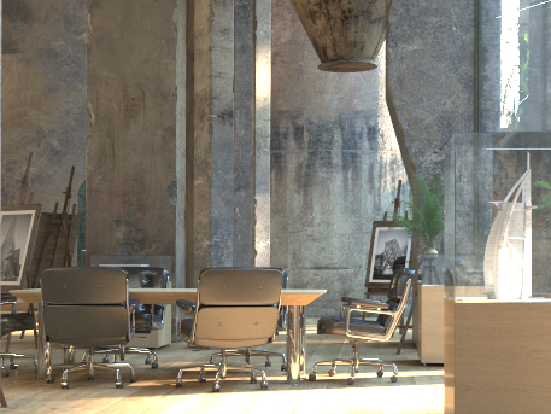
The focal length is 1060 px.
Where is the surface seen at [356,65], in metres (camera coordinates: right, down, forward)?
(1.10, -1.93, 14.79)

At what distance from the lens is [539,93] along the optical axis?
45.3 m

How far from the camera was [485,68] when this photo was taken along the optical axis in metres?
24.9

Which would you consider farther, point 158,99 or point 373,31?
point 373,31

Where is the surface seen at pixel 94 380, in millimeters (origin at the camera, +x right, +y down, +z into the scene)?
(-1406, 1350, 8113)

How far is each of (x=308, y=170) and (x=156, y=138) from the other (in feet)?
21.7

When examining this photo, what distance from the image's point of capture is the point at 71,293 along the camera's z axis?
7486 mm

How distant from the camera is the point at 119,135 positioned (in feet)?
41.0

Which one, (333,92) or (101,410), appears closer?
(101,410)

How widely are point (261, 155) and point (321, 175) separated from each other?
2737 millimetres

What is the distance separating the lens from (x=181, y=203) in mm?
12738

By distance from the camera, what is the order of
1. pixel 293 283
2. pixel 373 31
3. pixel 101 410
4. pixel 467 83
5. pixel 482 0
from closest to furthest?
1. pixel 101 410
2. pixel 467 83
3. pixel 373 31
4. pixel 293 283
5. pixel 482 0

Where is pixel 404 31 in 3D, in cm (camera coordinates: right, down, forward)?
(139, -189, 1177)

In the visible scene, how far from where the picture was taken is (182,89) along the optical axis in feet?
42.2

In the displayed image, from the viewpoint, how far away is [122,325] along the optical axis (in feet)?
24.9

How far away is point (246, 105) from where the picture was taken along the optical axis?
13.5 meters

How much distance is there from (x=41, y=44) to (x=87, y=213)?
7909mm

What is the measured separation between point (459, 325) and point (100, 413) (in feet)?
7.70

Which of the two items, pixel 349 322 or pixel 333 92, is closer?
pixel 349 322

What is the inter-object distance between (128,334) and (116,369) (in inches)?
10.7

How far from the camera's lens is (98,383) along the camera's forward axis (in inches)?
313

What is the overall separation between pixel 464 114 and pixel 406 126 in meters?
0.63

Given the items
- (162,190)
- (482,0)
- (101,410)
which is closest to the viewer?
(101,410)
